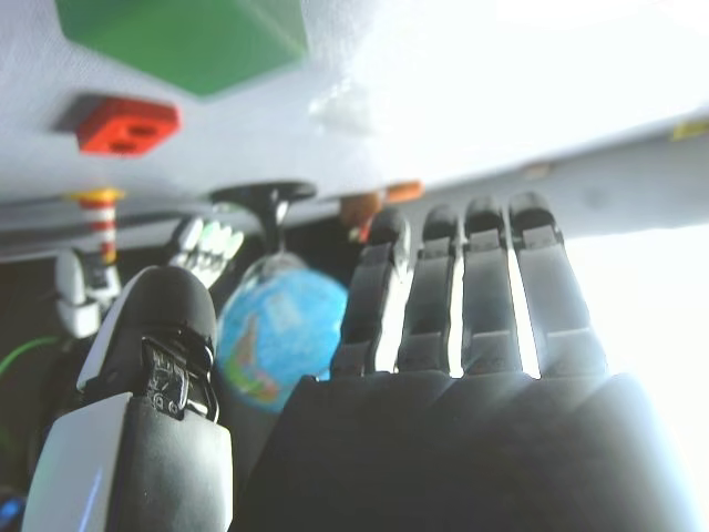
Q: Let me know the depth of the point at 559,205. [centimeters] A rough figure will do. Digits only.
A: 52
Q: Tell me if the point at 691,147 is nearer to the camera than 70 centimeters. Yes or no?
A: Yes
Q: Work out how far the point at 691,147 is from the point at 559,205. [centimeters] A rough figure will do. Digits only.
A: 16
